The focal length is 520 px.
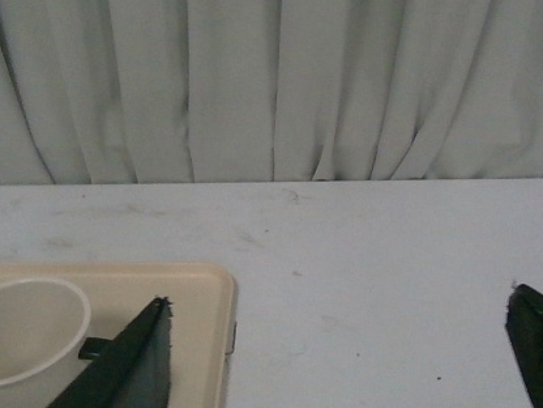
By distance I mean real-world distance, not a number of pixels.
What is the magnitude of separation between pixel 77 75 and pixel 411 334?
0.420 m

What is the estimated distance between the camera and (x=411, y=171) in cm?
65.1

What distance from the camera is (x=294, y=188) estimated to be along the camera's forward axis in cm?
65.0

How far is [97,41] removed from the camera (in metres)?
0.535

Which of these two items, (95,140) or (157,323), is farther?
(95,140)

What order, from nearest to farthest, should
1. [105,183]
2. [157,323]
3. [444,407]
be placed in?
[157,323] < [444,407] < [105,183]

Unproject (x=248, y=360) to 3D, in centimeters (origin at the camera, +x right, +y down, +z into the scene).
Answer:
(-1.8, 12.5, 42.2)

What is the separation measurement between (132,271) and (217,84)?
8.55 inches

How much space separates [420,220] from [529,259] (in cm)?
11.8

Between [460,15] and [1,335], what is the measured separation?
49.2cm

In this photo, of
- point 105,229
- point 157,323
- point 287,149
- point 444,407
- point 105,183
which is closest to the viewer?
point 157,323

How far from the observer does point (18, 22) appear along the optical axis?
53.2cm

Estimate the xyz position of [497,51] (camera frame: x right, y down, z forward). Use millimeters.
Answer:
(241, -162, 543)

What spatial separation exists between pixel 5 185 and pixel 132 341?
0.665 meters

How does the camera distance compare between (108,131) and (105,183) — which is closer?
(108,131)

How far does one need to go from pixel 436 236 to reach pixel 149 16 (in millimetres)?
375

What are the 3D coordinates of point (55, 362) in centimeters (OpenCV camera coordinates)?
(-12.8, 9.4, 31.0)

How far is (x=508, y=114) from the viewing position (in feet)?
1.945

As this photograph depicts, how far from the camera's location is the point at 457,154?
0.638m

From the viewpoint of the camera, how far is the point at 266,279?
50.7 centimetres

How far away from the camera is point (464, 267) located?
0.518m

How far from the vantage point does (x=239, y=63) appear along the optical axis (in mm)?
550

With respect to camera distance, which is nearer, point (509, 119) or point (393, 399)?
point (393, 399)
